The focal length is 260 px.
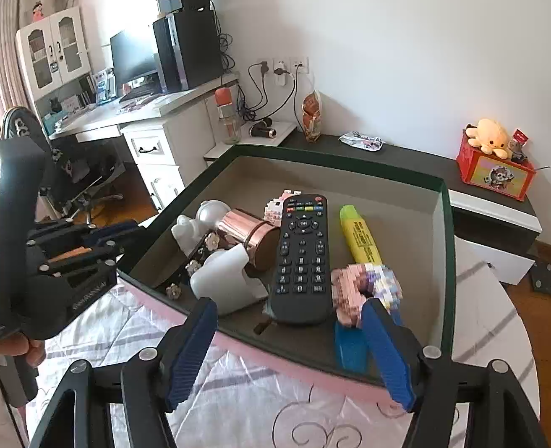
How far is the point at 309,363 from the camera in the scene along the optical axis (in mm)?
136

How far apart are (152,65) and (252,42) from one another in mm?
572

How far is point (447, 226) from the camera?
211 mm

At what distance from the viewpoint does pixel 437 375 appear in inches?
2.19

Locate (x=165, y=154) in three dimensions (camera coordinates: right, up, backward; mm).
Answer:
(-444, 284, -954)

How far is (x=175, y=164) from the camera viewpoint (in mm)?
975

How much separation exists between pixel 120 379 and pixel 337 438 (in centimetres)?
15.6

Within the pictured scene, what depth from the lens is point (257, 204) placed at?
327 mm

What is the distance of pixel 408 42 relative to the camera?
2.456 feet

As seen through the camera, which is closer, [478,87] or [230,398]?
[230,398]

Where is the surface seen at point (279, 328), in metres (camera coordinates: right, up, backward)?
(0.003, -0.085, -0.200)

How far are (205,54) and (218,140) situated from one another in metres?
0.424

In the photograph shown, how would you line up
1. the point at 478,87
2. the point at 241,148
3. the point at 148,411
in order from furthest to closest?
the point at 478,87, the point at 241,148, the point at 148,411

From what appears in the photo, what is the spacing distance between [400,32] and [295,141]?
704mm

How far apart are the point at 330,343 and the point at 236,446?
4.41 inches

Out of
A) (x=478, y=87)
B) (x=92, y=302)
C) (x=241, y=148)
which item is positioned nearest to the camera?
(x=92, y=302)

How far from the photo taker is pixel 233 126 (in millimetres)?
1082

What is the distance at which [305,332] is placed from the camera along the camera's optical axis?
196mm

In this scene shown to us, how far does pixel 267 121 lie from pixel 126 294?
44.42 inches

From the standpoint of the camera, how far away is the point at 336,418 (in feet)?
0.475

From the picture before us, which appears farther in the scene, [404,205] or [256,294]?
[404,205]

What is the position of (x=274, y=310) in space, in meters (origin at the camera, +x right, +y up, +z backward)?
(-0.001, -0.059, -0.170)

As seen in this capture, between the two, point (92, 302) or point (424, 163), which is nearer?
point (92, 302)
